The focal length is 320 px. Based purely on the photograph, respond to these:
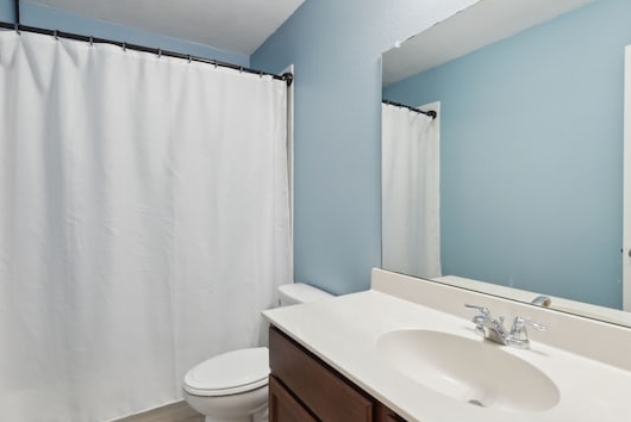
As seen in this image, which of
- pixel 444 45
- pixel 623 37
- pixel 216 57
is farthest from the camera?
pixel 216 57

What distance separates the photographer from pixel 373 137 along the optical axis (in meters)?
1.39

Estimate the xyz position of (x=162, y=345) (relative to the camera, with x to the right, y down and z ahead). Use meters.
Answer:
(-0.78, 0.69, 1.71)

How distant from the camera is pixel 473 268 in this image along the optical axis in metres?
1.06

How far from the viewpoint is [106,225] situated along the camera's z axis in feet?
5.14

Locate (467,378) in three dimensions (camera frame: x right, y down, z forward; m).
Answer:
(0.41, 0.45, 0.87)

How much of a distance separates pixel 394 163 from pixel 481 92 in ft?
1.32

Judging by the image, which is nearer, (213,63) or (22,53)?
(22,53)

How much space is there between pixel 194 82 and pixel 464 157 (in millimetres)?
1413

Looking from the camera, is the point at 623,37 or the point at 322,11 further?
the point at 322,11

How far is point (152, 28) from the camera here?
2082mm

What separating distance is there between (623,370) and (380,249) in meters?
0.80

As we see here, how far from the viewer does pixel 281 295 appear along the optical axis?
5.90ft

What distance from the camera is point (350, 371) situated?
726 millimetres

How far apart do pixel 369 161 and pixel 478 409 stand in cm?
102

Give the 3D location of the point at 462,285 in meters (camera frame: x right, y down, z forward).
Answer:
(0.49, 0.25, 1.07)

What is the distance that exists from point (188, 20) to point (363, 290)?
1881mm

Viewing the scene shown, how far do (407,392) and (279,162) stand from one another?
1532 mm

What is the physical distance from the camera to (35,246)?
1.45 metres

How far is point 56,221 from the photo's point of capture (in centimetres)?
149

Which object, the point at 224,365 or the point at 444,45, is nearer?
the point at 444,45

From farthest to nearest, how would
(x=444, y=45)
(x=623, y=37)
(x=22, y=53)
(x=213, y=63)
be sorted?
(x=213, y=63)
(x=22, y=53)
(x=444, y=45)
(x=623, y=37)

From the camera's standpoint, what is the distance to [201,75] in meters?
1.74
